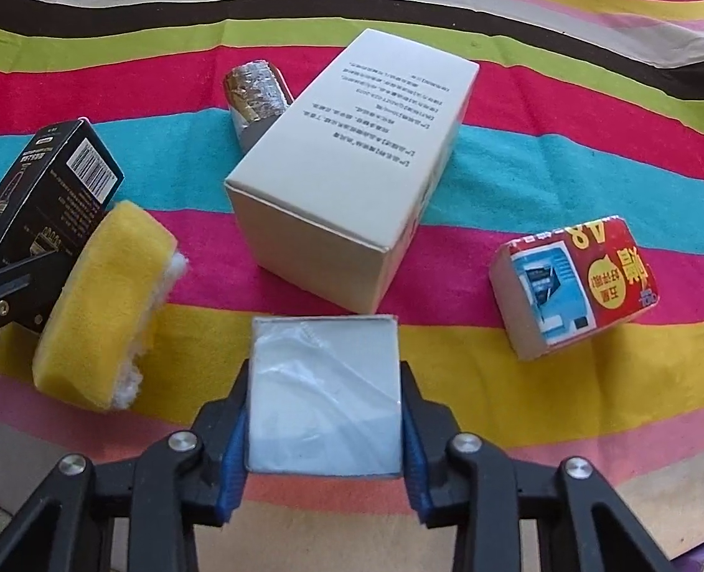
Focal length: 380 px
Of the point at x=266, y=91 and the point at x=208, y=568, which lies nearer to the camera? -> the point at x=208, y=568
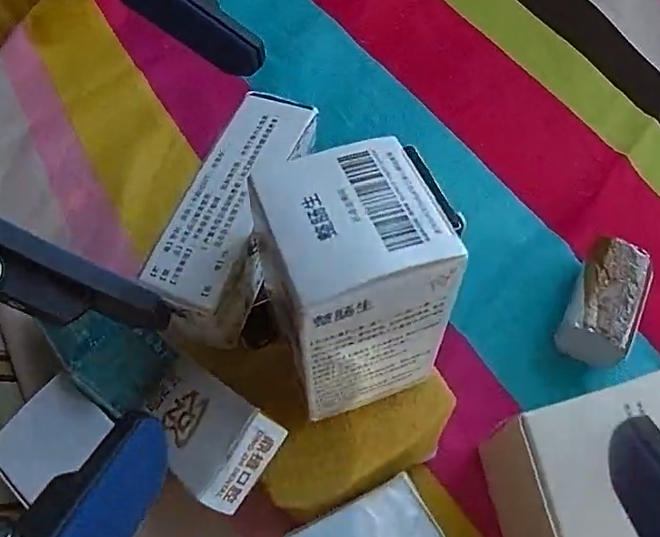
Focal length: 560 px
Of the point at x=552, y=430 and the point at x=326, y=213, which lies nearer to the camera? -> the point at x=326, y=213
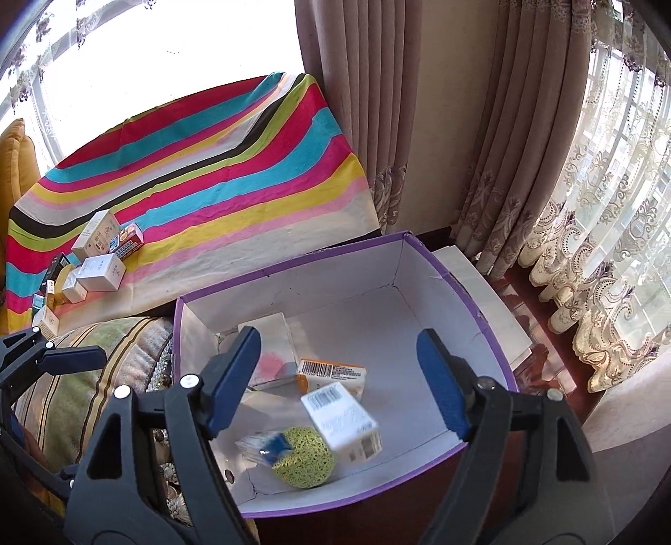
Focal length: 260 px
Of the point at x=274, y=468 and the point at x=315, y=180, which lies nearer to the camera? -> the point at x=274, y=468
